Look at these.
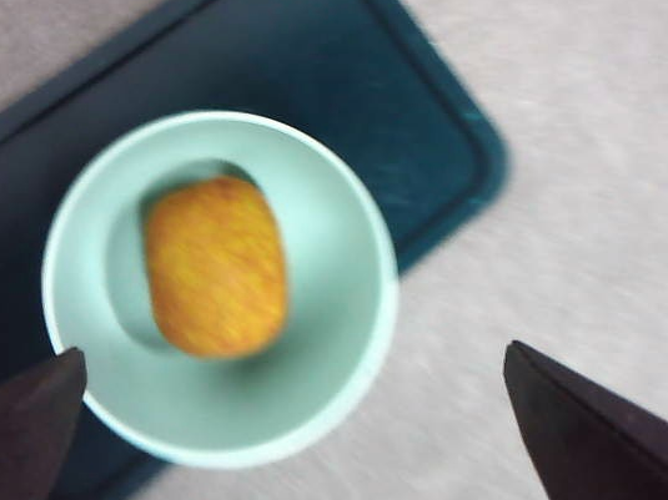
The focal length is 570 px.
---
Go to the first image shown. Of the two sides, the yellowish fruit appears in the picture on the left.
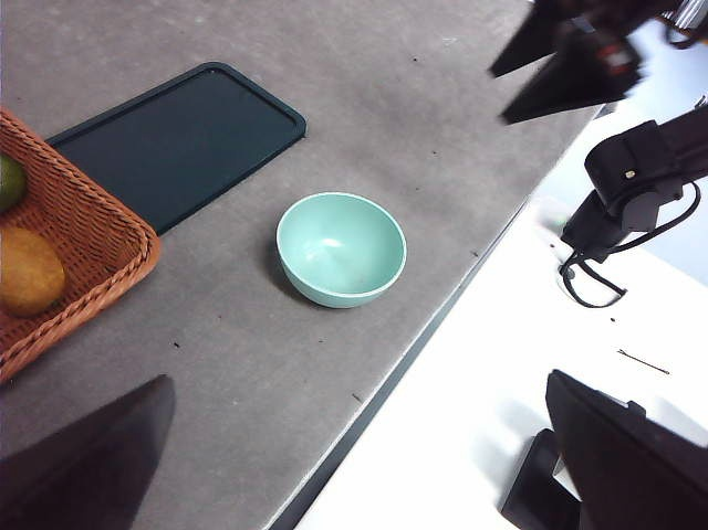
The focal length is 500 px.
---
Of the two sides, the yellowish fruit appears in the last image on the left.
